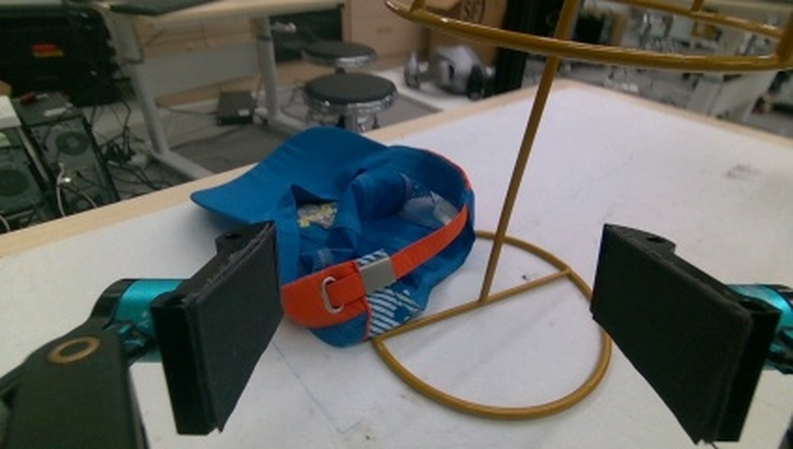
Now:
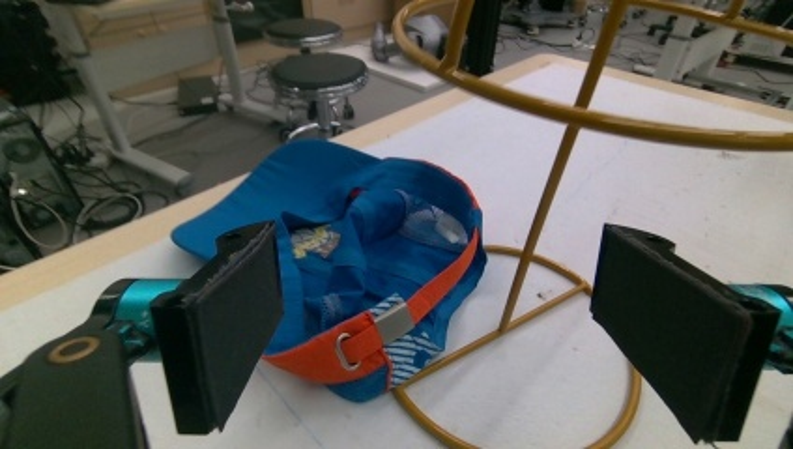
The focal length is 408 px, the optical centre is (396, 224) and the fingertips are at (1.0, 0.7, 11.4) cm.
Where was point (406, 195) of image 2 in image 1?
[407, 178]
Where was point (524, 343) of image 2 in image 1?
[503, 315]
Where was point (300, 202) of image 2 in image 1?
[310, 181]
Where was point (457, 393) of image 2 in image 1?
[432, 349]
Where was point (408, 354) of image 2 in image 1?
[389, 307]
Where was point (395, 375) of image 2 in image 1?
[374, 324]
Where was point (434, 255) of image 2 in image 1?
[428, 234]
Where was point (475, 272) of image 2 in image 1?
[463, 249]
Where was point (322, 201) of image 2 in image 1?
[331, 181]
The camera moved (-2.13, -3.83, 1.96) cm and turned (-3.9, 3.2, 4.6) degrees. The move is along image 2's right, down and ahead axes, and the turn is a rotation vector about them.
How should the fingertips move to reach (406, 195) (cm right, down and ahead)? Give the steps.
Same point in image 1: (407, 178)
Lens distortion: small
Without the rotation = (407, 178) rotated by (3.9, -3.2, -4.6) degrees = (379, 150)
Shift in y = 150 - 195 = -45 px
Pixels from centre = 150 - 224 = -74 px
Depth = (focal length × move down - pixels from centre × move ahead) / shift = (408 × (-3.83) - (-74) × 1.96) / (-45) = (-1562.64 - (-145.04)) / (-45) = -1417.6 / (-45) = 31.5 cm
Right of the camera = (x - centre x) × depth / focal length = (406 - 396) × 31.5 / 408 = 0.8 cm
Down from the camera = (y - centre y) × depth / focal length = (195 - 224) × 31.5 / 408 = -2.2 cm
Offset = (right, down, depth) - fingertips = (0.8, -2.2, 31.5) - (1.0, 0.7, 11.4) = (-0.2, -2.9, 20.1) cm
Between the fingers? no
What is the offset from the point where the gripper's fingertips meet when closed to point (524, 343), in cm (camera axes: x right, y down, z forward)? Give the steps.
Same point in image 1: (503, 315)
Lens distortion: small
Without the rotation = (503, 315) rotated by (3.9, -3.2, -4.6) degrees = (484, 278)
Shift in y = 278 - 343 = -65 px
Pixels from centre = 278 - 224 = 54 px
Depth = (focal length × move down - pixels from centre × move ahead) / shift = (408 × (-3.83) - 54 × 1.96) / (-65) = (-1562.64 - 105.84) / (-65) = -1668.48 / (-65) = 25.7 cm
Right of the camera = (x - centre x) × depth / focal length = (524 - 396) × 25.7 / 408 = 8.1 cm
Down from the camera = (y - centre y) × depth / focal length = (343 - 224) × 25.7 / 408 = 7.5 cm
Offset = (right, down, depth) - fingertips = (8.1, 7.5, 25.7) - (1.0, 0.7, 11.4) = (7.1, 6.8, 14.3) cm
Between the fingers? no
